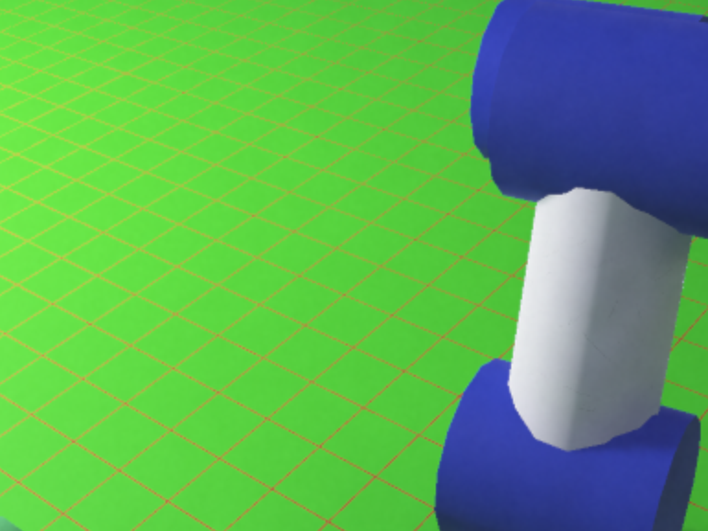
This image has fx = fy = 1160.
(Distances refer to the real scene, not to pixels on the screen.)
Euclidean the spot at (87, 107)–the spot at (510, 445): 82.7 centimeters
the spot at (477, 526) z distance from camera: 62.9 centimeters
greater camera distance (the spot at (591, 528), the spot at (87, 107)): The spot at (87, 107)
